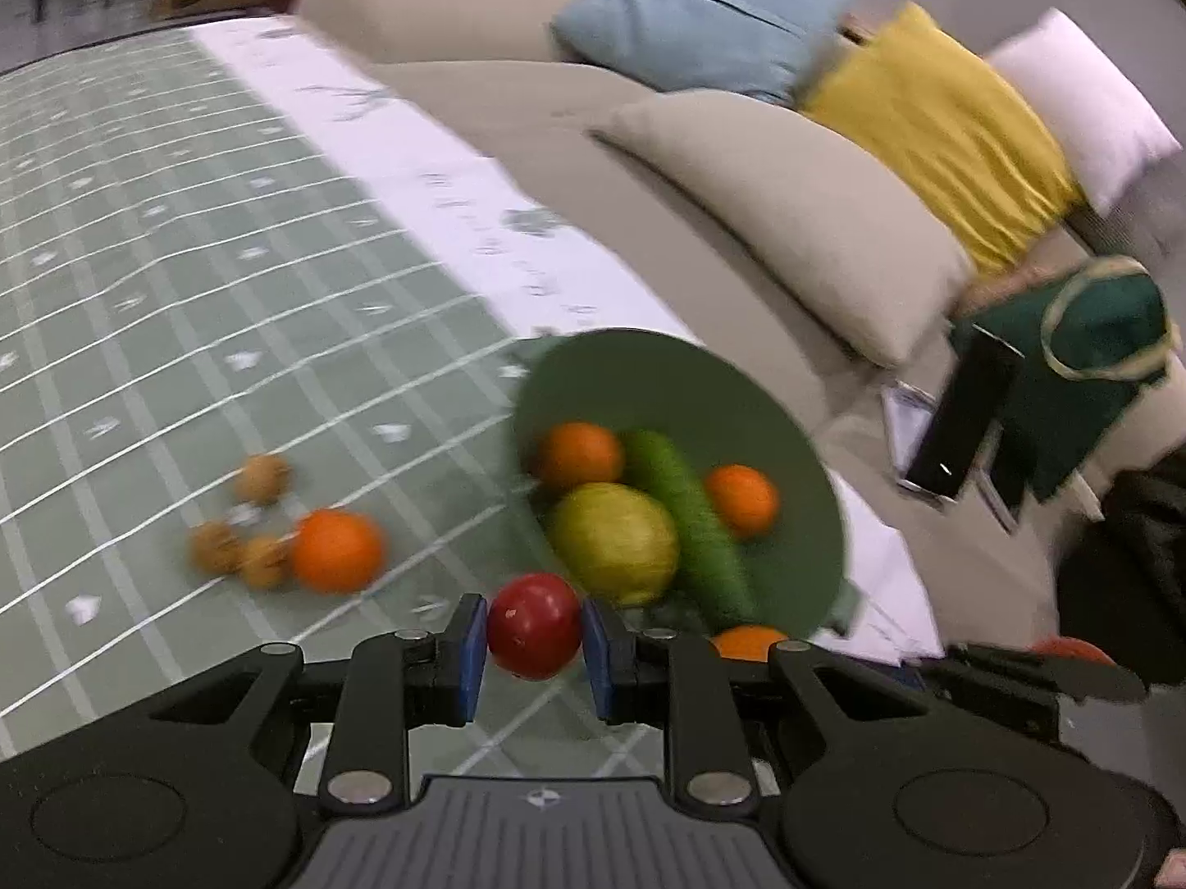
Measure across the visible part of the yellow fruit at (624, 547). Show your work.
Actual size ≈ 6.7 cm
Endpoints: (559, 504), (671, 579)
Size in the image = √((671 − 559)² + (579 − 504)²) = 135 px
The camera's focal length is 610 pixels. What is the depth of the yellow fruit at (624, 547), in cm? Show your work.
Depth = focal length × actual size / size in the image = 610 × 6.7 / 135 = 30.3 cm
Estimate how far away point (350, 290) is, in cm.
40.0
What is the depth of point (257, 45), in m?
0.619
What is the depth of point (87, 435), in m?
0.274
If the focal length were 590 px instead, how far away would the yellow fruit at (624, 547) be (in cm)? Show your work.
Depth = focal length × actual size / size in the image = 590 × 6.7 / 135 = 29.3 cm
